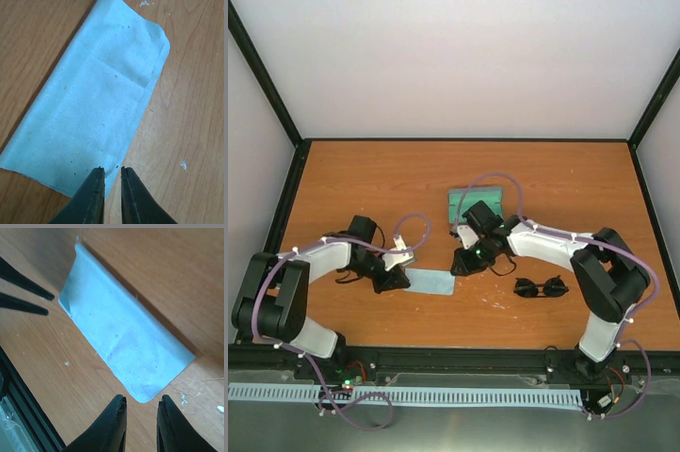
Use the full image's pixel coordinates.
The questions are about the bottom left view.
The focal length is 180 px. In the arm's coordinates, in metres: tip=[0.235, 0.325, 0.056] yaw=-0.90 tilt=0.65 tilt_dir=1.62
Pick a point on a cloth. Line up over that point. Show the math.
Cloth: at (121, 340)
Where the gripper would land: (175, 377)
Error right in the image ≈ -0.048 m
Error up in the image ≈ 0.024 m
Image right, in the arm's axes = (cos(yaw), sin(yaw)) = (cos(-0.90), sin(-0.90)) = (0.622, -0.783)
Image up, in the arm's axes = (-sin(yaw), cos(yaw)) = (0.783, 0.622)
Move = error right × image right + error up × image up = -0.048 × (0.622, -0.783) + 0.024 × (0.783, 0.622) = (-0.011, 0.053) m
Goal = tip + move = (0.235, 0.325) + (-0.011, 0.053) = (0.224, 0.378) m
Length of the move = √((-0.011)² + 0.053²) = 0.054 m
Lined up already (within 0.02 m)? 0.054 ≥ 0.02, so no
